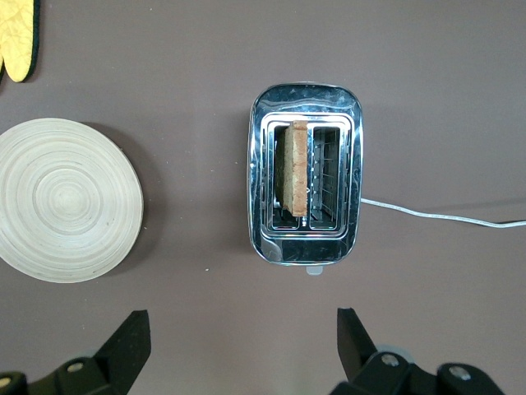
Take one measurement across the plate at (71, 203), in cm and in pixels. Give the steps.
Real span: about 29.7 cm
Edge pixels: (71, 121), (71, 281)
Span in pixels = 281 - 121 = 160 px
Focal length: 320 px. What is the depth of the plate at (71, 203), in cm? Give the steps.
Distance = focal length * real span / span in pixels = 320 * 29.7 / 160 = 59.4 cm
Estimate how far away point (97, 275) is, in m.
0.593
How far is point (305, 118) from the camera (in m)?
0.417
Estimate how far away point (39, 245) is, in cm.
59.8
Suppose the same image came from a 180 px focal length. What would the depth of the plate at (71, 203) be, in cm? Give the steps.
Distance = focal length * real span / span in pixels = 180 * 29.7 / 160 = 33.4 cm
